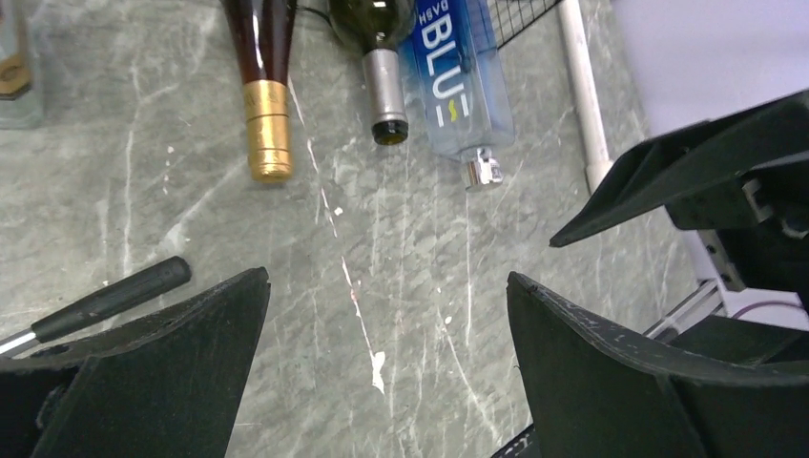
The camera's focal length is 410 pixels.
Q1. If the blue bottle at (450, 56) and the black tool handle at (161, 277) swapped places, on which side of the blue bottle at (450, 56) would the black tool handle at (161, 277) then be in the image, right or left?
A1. right

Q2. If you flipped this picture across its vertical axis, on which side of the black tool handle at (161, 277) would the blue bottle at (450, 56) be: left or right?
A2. left

